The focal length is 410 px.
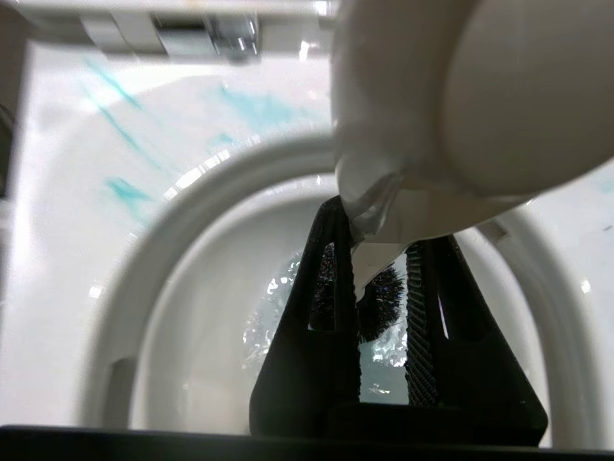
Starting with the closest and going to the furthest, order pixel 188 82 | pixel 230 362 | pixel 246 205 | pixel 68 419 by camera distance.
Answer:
pixel 68 419 < pixel 188 82 < pixel 246 205 < pixel 230 362

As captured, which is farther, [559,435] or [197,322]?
[197,322]

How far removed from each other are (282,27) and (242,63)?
0.03 meters

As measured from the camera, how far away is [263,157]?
263 millimetres

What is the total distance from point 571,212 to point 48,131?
320 millimetres

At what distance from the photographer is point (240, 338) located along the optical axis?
0.36 m

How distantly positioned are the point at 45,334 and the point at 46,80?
0.15 m

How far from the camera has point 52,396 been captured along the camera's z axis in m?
0.23

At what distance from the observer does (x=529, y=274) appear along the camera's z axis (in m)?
0.27

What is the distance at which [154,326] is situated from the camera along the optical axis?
0.969 feet

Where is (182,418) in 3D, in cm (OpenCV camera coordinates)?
(-9.2, 14.0, 31.2)

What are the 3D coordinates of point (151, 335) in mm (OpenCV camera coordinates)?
(-107, 73, 294)

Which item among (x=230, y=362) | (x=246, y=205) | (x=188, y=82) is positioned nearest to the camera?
(x=188, y=82)

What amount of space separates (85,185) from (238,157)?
91mm

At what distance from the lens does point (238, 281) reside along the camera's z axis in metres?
0.35

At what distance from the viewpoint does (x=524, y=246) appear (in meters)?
0.26

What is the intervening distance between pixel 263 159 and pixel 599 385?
0.783 ft

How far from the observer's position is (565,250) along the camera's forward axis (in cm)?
23.4

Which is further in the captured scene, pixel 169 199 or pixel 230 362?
pixel 230 362

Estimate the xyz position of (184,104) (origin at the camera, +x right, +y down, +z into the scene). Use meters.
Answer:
(-0.074, -0.076, 0.257)

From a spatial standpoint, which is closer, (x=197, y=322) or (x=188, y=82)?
(x=188, y=82)

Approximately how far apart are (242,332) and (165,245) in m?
0.13

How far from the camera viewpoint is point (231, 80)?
25.9 centimetres
